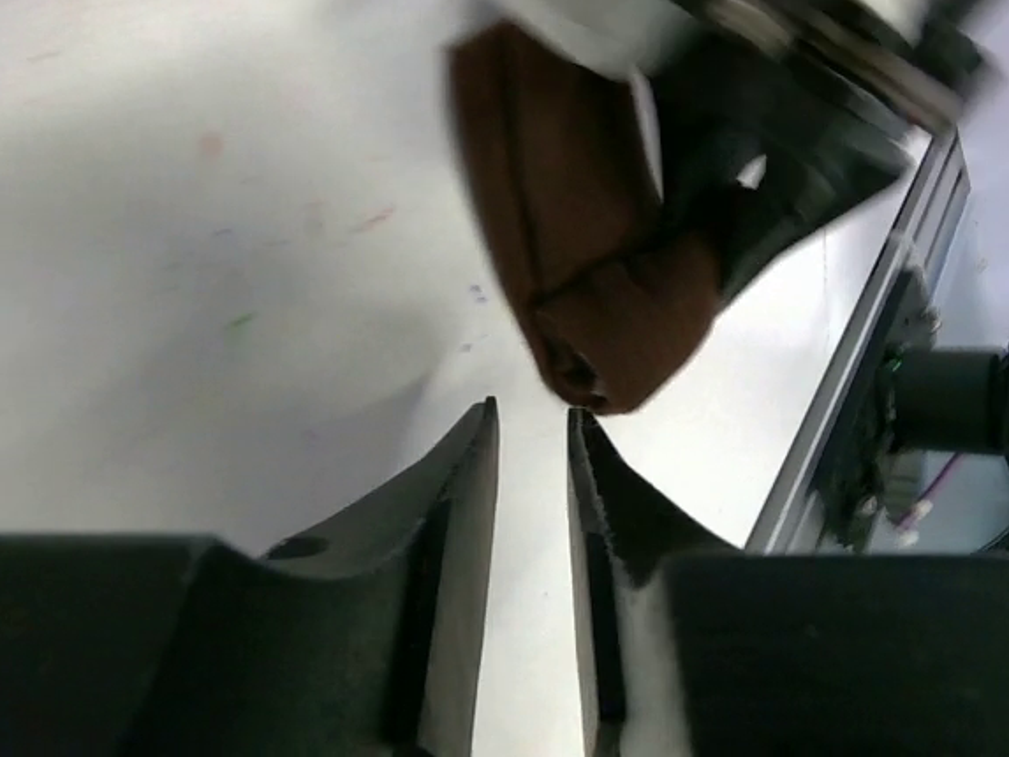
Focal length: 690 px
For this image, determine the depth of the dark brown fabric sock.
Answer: The dark brown fabric sock sits about 20.6 cm away.
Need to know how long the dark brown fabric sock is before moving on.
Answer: I'd say 11.4 cm.
